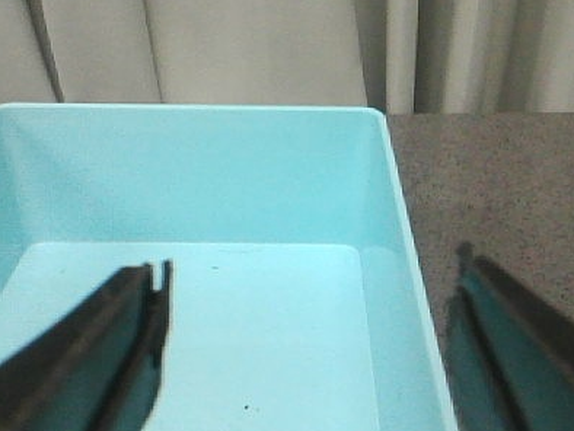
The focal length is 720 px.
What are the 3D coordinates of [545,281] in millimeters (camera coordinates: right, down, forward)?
(161, 41, 454)

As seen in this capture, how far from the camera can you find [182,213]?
1.534ft

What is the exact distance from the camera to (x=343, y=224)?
18.57 inches

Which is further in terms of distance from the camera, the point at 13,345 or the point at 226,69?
the point at 226,69

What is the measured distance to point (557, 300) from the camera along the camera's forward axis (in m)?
0.44

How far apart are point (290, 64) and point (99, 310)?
0.54 meters

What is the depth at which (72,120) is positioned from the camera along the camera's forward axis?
1.418 ft

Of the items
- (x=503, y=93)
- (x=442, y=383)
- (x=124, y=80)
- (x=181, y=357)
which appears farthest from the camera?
(x=503, y=93)

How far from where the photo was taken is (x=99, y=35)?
0.59 meters

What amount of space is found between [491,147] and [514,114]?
0.07 metres

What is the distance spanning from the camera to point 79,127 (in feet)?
1.43

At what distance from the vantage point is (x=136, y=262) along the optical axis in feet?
1.55

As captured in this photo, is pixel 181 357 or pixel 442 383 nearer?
pixel 442 383

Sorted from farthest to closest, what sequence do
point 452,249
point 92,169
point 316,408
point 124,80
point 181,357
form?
point 124,80, point 452,249, point 92,169, point 181,357, point 316,408

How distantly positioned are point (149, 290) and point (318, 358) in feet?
0.98

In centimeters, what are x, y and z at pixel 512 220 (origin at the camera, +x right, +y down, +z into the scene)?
(15.9, 0.3, 50.9)

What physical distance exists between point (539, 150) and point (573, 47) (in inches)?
4.24

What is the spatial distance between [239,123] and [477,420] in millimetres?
343

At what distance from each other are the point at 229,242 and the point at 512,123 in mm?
299

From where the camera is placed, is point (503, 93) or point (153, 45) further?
point (503, 93)

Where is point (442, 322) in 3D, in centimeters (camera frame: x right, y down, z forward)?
(9.0, 6.2, 42.4)

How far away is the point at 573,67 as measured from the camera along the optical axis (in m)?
0.63

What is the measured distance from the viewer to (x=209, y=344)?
1.331 ft
